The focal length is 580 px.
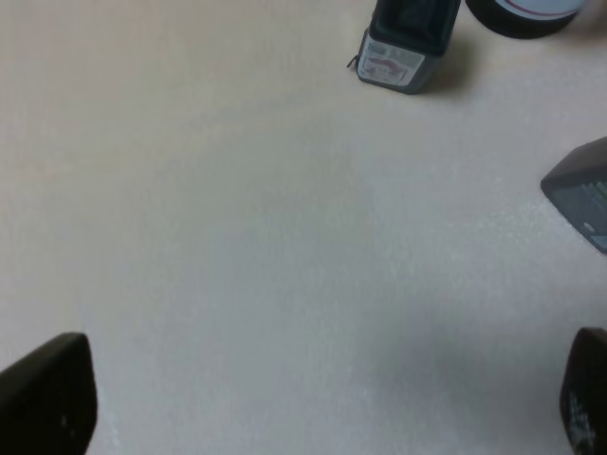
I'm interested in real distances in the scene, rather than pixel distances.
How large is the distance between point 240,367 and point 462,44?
0.249 m

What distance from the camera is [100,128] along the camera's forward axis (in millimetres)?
371

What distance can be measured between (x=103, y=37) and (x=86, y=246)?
135mm

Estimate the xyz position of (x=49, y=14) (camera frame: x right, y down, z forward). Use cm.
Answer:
(-16.3, -13.5, 37.5)

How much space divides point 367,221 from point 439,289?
0.205ft

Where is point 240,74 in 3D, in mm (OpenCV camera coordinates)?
(-40, -97, 372)

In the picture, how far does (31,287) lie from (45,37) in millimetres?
160

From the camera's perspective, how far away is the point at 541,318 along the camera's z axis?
36.4 centimetres

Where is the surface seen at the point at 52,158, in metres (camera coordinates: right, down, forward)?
(-0.160, -0.042, 0.371)

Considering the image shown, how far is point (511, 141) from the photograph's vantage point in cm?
36.8

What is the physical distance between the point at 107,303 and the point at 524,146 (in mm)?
282

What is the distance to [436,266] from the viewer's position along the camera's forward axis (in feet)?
1.199

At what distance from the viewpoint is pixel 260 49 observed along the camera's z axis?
0.372 m

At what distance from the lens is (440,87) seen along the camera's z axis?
0.370 meters

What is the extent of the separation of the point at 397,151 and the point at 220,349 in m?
0.169

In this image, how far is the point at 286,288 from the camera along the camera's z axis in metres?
0.365

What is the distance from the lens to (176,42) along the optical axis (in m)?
0.373

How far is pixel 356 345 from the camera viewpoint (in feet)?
1.192
